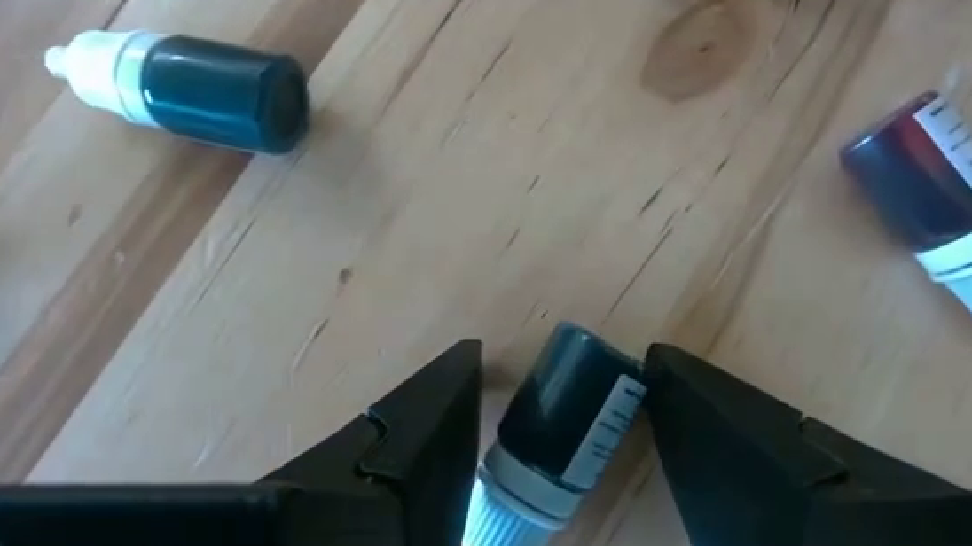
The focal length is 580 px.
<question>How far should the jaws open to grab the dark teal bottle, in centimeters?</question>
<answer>1.6 cm</answer>
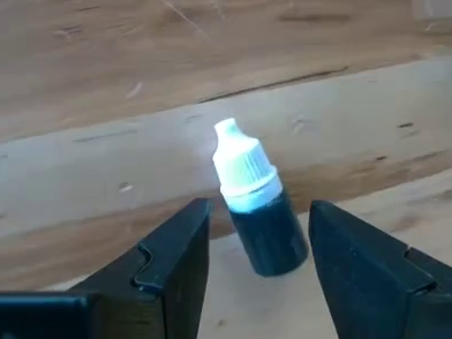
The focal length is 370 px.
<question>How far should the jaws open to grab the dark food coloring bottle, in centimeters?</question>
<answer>1.7 cm</answer>
